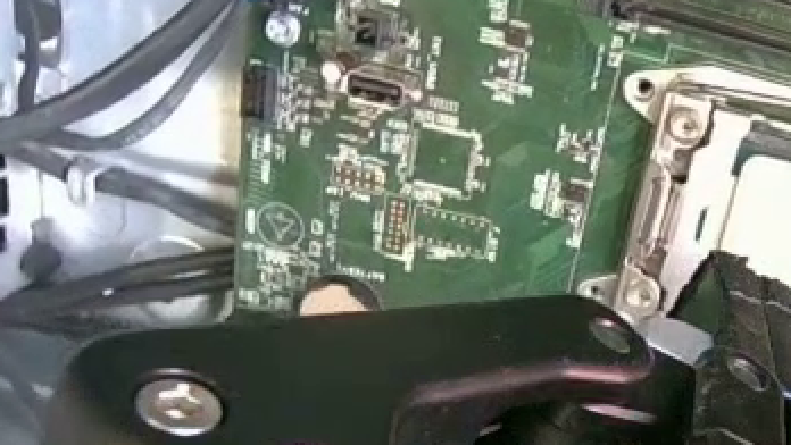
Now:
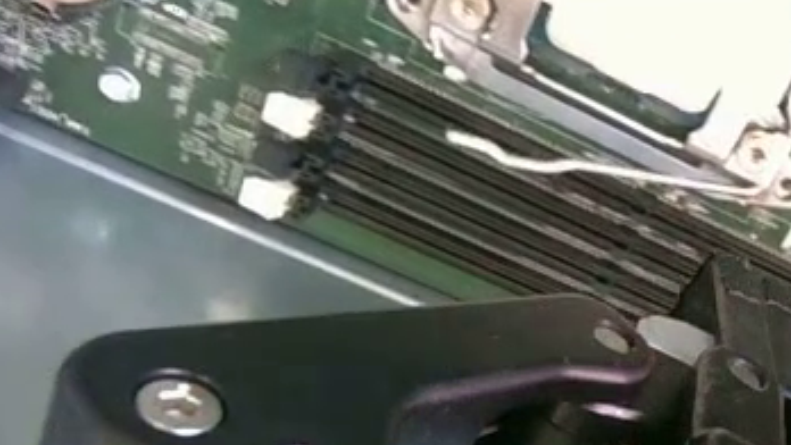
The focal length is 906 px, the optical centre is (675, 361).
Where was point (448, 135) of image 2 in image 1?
hidden
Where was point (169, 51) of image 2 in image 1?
hidden
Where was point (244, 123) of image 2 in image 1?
hidden
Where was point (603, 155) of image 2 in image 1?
hidden
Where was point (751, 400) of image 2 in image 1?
on the gripper
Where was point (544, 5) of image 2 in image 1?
hidden
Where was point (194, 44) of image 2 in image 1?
hidden
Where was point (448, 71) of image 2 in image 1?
hidden
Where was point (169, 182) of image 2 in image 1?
out of view
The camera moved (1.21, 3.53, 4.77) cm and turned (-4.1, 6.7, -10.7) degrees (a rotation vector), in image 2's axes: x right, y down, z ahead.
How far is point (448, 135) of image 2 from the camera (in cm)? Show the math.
Match in image 1: hidden, so can't triangulate
Depth by eye ≈ 20.5 cm
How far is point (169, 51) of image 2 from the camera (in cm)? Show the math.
Match in image 1: hidden, so can't triangulate
Depth by eye ≈ 19.7 cm
